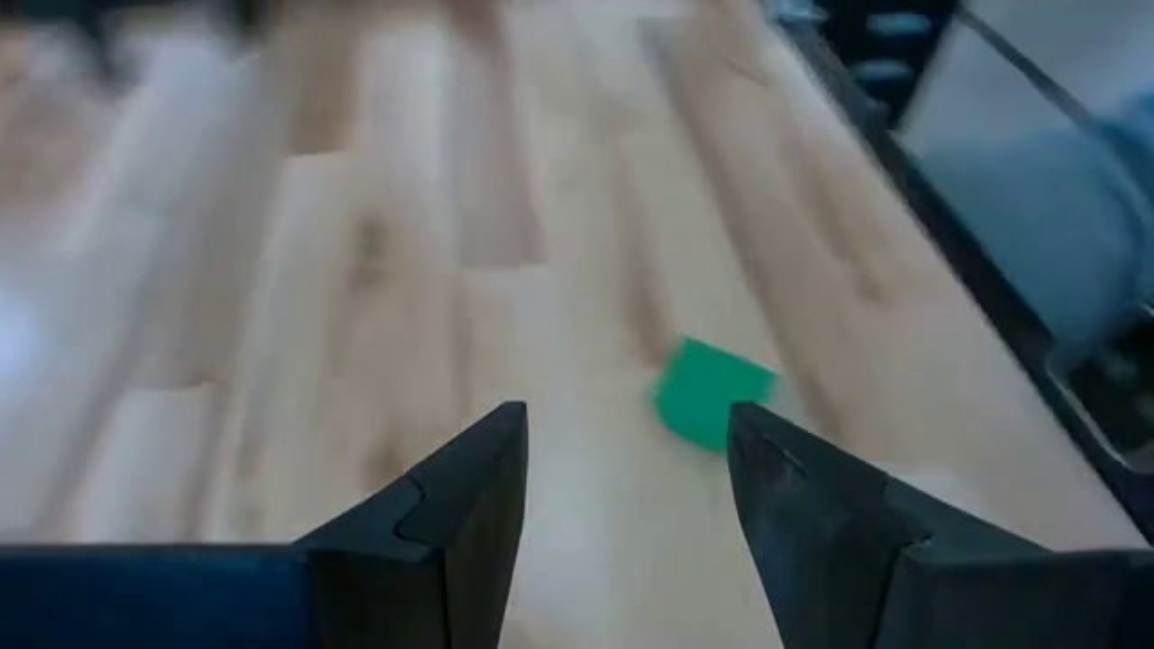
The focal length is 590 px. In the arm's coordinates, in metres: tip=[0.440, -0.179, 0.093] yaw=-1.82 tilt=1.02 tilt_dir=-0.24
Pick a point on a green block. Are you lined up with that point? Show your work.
Green block: at (711, 379)
Going straight down, the gripper lands at: (616, 583)
Error right in the image ≈ 0.036 m
Error up in the image ≈ 0.065 m
Image right, in the arm's axes = (cos(yaw), sin(yaw)) = (cos(-1.82), sin(-1.82)) = (-0.247, -0.969)
Image up, in the arm's axes = (-sin(yaw), cos(yaw)) = (0.969, -0.247)
Move = error right × image right + error up × image up = 0.036 × (-0.247, -0.969) + 0.065 × (0.969, -0.247) = (0.054, -0.051) m
Goal = tip + move = (0.440, -0.179) + (0.054, -0.051) = (0.494, -0.230) m
Length of the move = √(0.054² + (-0.051)²) = 0.074 m
Lined up (within 0.02 m)? 0.074 ≥ 0.02, so no
